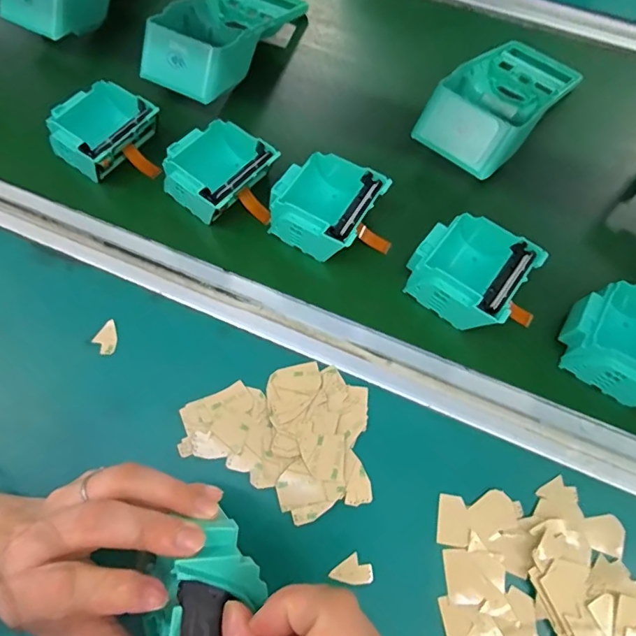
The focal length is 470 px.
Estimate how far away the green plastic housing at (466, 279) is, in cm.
36.1
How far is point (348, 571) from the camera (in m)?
0.285
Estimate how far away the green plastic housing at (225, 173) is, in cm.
39.5
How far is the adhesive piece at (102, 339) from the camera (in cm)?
34.3
